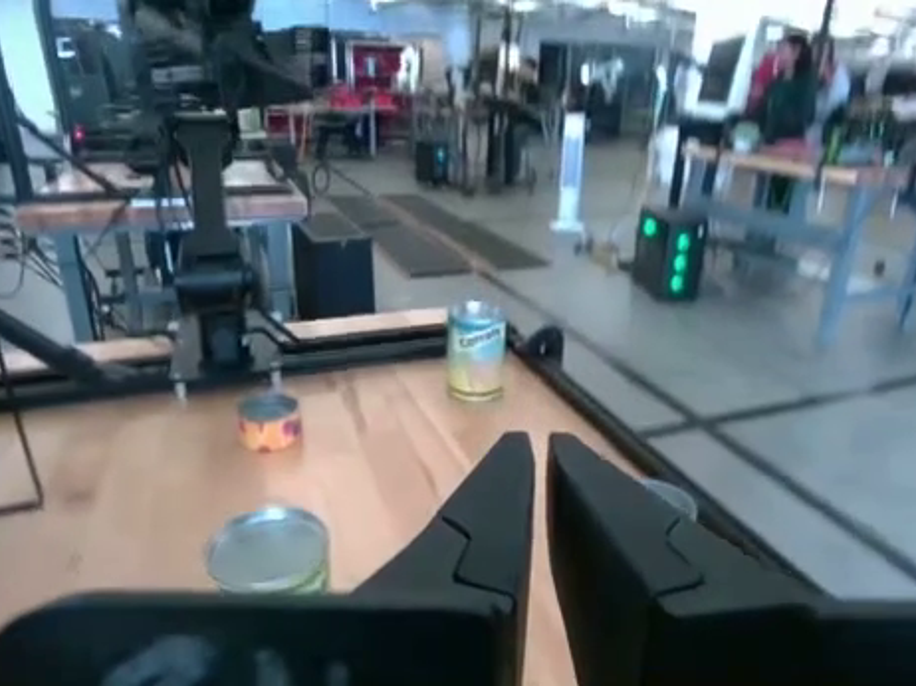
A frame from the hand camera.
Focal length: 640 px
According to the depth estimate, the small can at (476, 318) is 28 inches from the camera.
